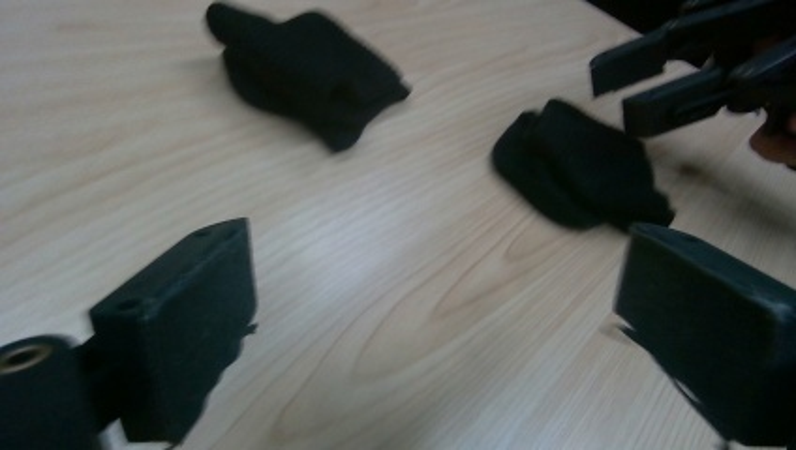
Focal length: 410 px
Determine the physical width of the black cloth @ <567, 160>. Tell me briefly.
To grasp the black cloth @ <567, 160>, the gripper must open about 3.9 inches.

